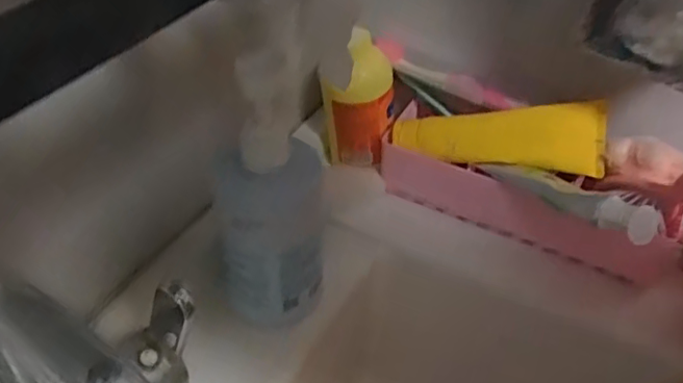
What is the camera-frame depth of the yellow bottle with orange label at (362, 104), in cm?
54.9
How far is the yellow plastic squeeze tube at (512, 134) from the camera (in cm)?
49.1
